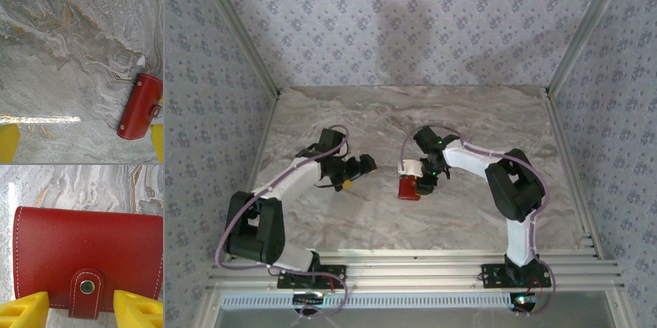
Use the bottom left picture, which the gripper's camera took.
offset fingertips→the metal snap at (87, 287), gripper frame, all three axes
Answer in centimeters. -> 0.4 to the right, then 1.1 up, then 0.3 back
